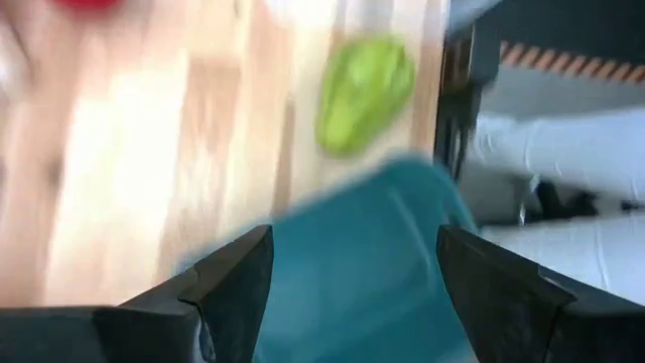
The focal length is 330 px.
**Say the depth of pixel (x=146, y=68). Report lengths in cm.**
About 28.5 centimetres.

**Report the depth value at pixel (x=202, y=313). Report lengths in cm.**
About 5.9 centimetres.

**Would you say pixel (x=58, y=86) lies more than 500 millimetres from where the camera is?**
Nope.

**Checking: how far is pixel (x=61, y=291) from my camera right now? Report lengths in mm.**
About 273 millimetres.

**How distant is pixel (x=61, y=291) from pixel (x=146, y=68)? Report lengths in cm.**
About 20.4 centimetres.

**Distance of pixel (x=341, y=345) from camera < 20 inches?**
Yep.

